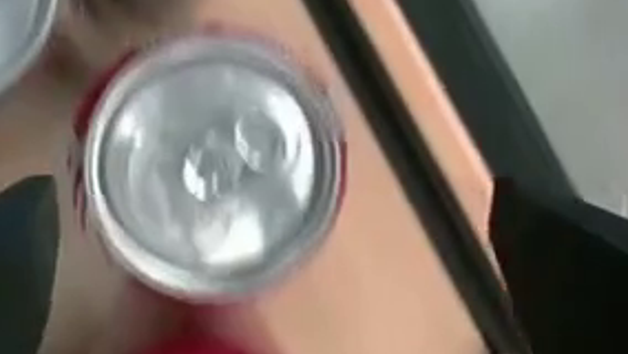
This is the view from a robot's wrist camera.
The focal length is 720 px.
The true width of the Coca-Cola can at [208, 162] is 5.8cm.
